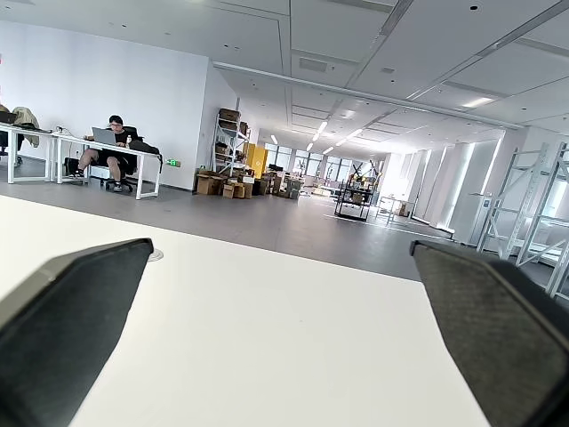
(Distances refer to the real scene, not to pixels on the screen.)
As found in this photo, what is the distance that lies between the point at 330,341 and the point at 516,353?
23.9 centimetres

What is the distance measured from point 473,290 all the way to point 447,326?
16 millimetres

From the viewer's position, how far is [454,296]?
0.073 metres

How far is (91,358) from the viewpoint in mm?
66

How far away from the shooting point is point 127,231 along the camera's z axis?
474mm

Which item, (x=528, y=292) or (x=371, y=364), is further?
(x=371, y=364)

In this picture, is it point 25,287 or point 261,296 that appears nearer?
point 25,287

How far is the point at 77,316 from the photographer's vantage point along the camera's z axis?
6.1cm

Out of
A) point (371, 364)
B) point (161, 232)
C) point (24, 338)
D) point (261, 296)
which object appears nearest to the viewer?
point (24, 338)

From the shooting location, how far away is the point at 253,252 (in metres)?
0.495

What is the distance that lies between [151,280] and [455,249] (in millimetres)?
327

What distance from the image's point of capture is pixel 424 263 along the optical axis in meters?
0.089

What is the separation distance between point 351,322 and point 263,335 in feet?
0.374

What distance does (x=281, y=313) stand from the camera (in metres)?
0.308

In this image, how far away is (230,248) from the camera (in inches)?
19.44

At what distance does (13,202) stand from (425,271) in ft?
2.339

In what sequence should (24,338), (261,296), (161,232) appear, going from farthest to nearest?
1. (161,232)
2. (261,296)
3. (24,338)

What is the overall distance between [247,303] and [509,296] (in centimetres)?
28.3

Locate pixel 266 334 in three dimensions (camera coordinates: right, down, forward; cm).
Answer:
(-1.8, 10.4, 26.6)

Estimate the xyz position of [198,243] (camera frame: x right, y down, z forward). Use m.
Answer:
(-0.154, 0.027, 0.488)

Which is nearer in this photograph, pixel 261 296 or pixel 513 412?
pixel 513 412

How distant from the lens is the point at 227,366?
0.216 meters

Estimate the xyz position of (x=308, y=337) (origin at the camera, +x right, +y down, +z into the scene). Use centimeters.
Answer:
(2.5, 11.1, 27.5)
